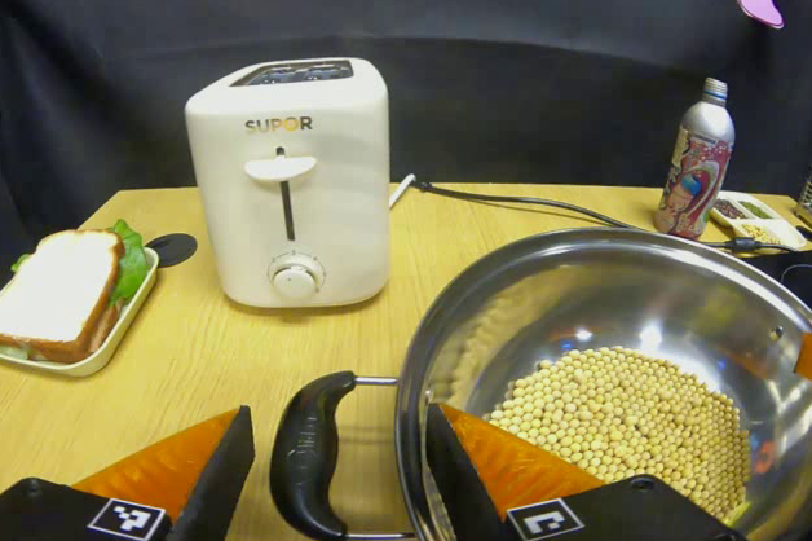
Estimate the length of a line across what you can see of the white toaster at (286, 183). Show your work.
Real size ≈ 10.6 cm
Endpoints: (199, 191), (387, 176)
Size in the image = √((387 - 199)² + (191 - 176)²) = 189 px
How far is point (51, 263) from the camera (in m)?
0.245
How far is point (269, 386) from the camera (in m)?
0.212
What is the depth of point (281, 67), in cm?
32.0
